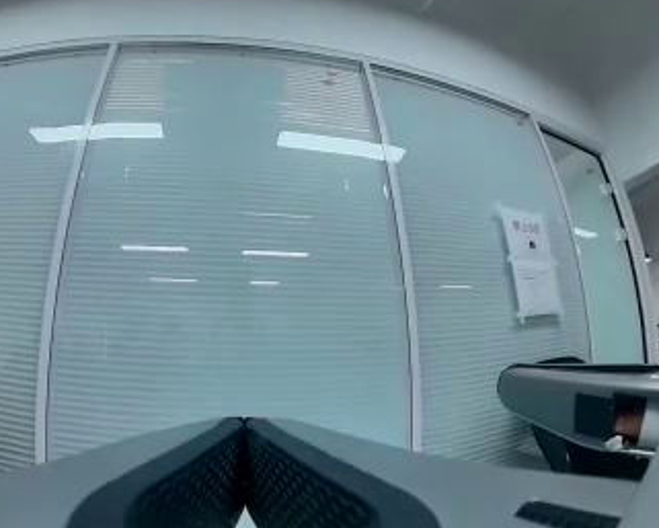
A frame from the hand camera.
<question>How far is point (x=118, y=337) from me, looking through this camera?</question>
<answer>Roughly 71.3 cm from the viewpoint.</answer>
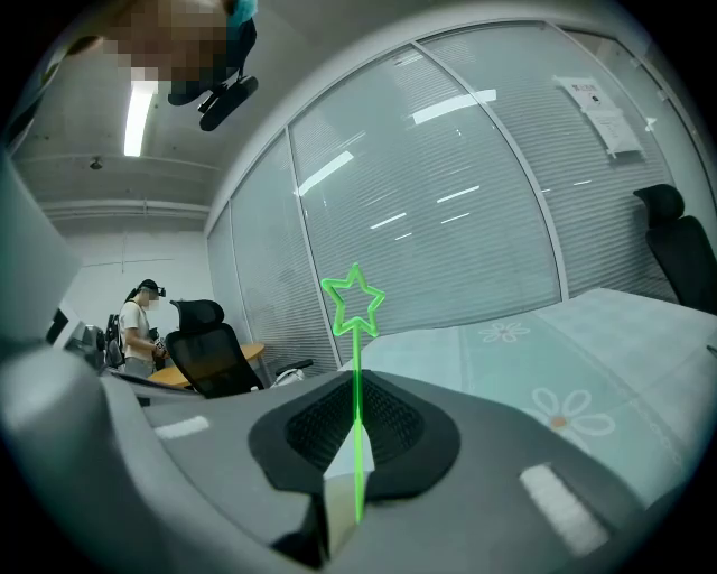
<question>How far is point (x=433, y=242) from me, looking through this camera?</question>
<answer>Roughly 63.8 cm from the viewpoint.</answer>
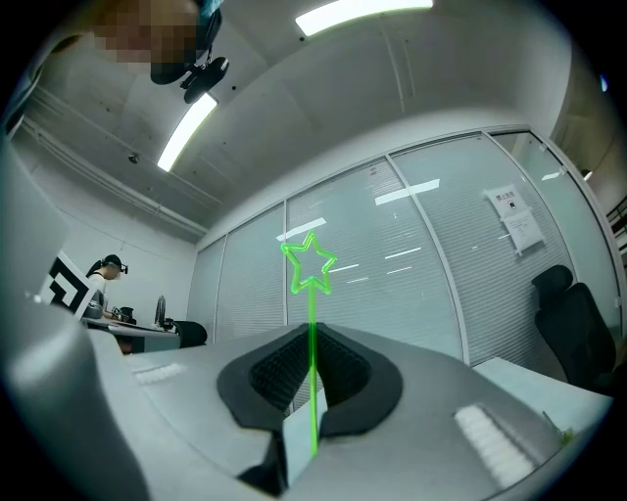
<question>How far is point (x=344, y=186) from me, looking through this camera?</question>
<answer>Roughly 125.4 cm from the viewpoint.</answer>
